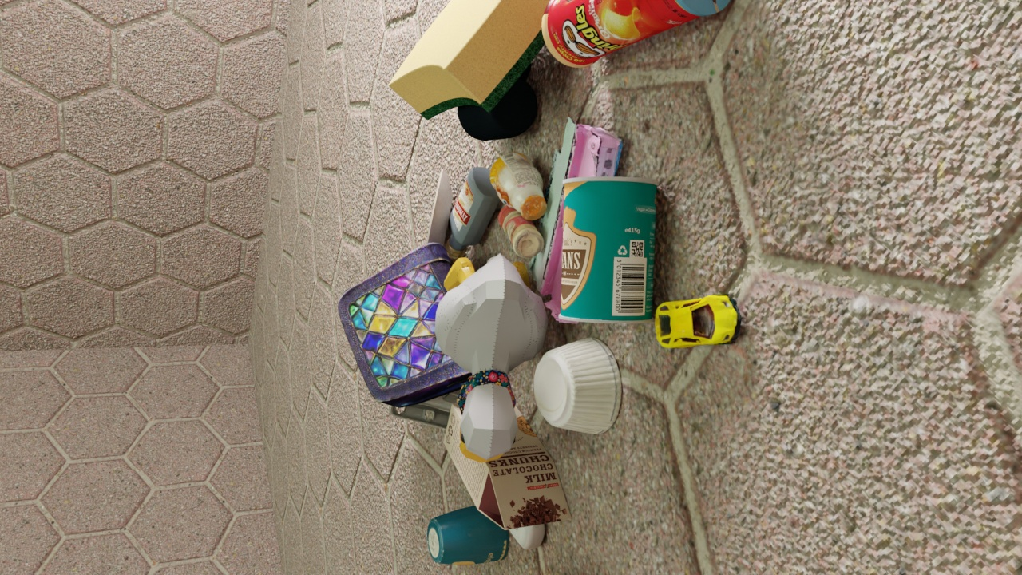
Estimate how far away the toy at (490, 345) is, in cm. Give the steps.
Endpoints: (463, 280), (509, 450)
Real span: about 21.8 cm
Span in the image = sqrt((509 - 463)^2 + (450 - 280)^2) = 176 px
Focal length: about 730 px
Distance = focal length * real span / span in the image = 730 * 21.8 / 176 = 90.4 cm
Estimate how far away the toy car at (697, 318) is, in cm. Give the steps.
Endpoints: (654, 325), (740, 317)
Real span: about 8.3 cm
Span in the image = sqrt((740 - 654)^2 + (325 - 317)^2) = 86 px
Distance = focal length * real span / span in the image = 730 * 8.3 / 86 = 70.5 cm
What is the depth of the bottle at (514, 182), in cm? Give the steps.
Endpoints: (500, 156), (538, 219)
Real span: about 9.7 cm
Span in the image = sqrt((538 - 500)^2 + (219 - 156)^2) = 74 px
Distance = focal length * real span / span in the image = 730 * 9.7 / 74 = 95.7 cm
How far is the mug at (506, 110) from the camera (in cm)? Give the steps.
Endpoints: (465, 131), (535, 90)
Real span: about 11.2 cm
Span in the image = sqrt((535 - 465)^2 + (131 - 90)^2) = 81 px
Distance = focal length * real span / span in the image = 730 * 11.2 / 81 = 100.9 cm
